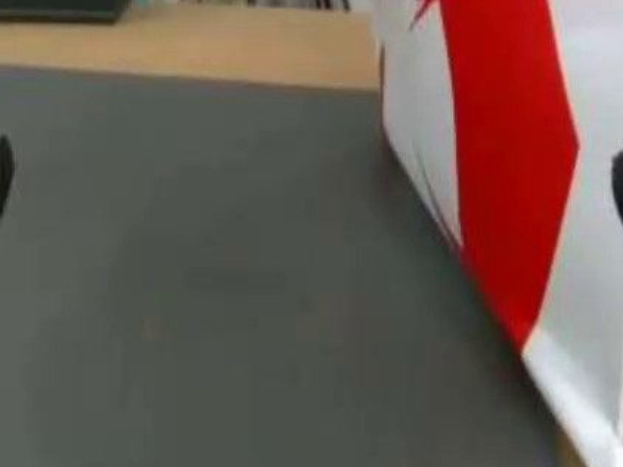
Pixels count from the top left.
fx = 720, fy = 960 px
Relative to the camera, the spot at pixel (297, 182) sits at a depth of 0.41m.
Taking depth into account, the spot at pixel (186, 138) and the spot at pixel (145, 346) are 0.19m apart.
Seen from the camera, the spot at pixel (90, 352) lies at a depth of 0.28m.
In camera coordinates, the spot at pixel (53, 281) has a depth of 0.32m.
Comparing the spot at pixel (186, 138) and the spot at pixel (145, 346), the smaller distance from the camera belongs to the spot at pixel (145, 346).
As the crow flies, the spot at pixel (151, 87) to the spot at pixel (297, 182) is 0.18m.
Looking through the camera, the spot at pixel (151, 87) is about 0.54m away.
